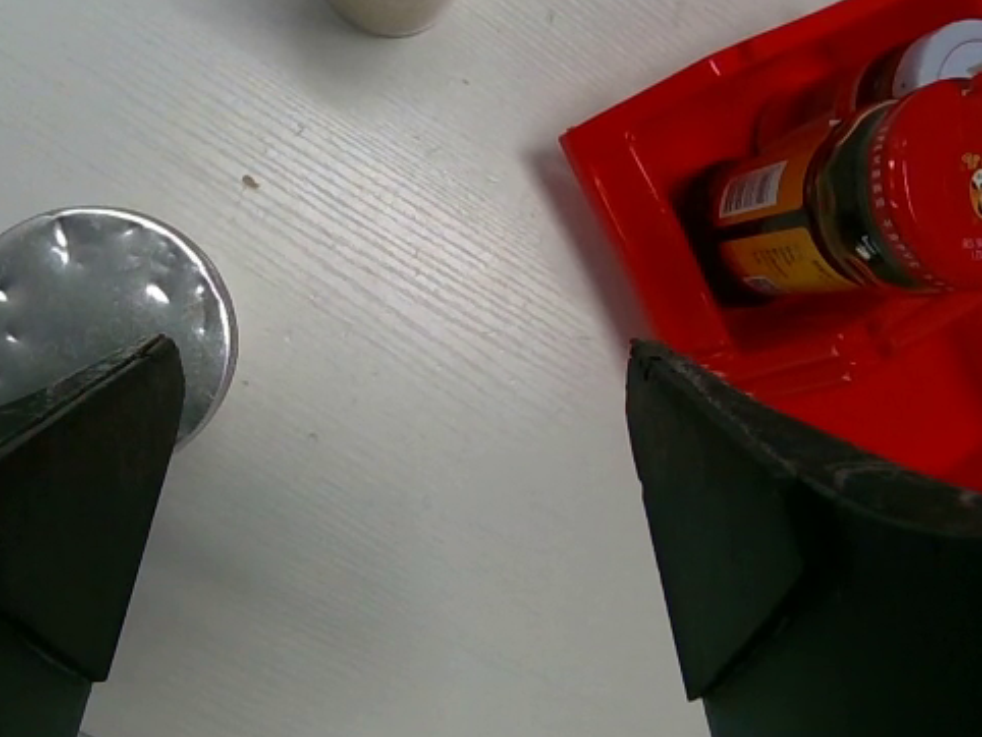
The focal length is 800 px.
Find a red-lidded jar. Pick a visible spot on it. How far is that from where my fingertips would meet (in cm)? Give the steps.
Where the fingertips would meet: pixel (399, 356), depth ≈ 14.9 cm
Red-lidded jar: pixel (925, 192), depth ≈ 23.1 cm
Ahead = object depth - fingertip depth = 23.1 - 14.9 = 8.2 cm
Right of the fingertips ≈ 15.0 cm
Down from the fingertips ≈ -3.8 cm
Distance = √(ahead² + right² + down²) = √(8.2² + 15.0² + (-3.8)²) = 17.5 cm
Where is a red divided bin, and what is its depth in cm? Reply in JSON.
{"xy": [958, 385], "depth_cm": 39.2}
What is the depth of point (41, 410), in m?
0.104
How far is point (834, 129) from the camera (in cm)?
26.5
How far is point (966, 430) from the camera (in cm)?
39.0
